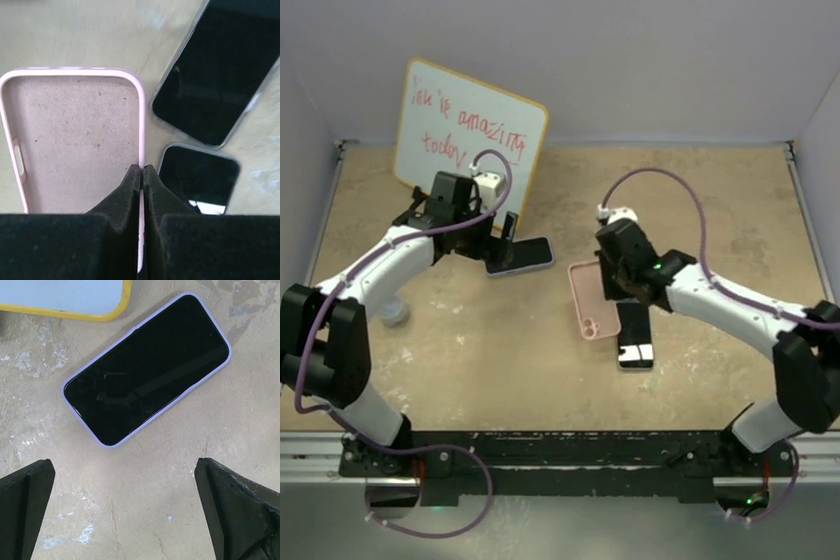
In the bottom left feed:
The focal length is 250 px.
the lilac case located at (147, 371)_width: 7.4 cm.
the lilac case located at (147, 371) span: 14.9 cm.
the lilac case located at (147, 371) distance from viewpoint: 22.3 cm.
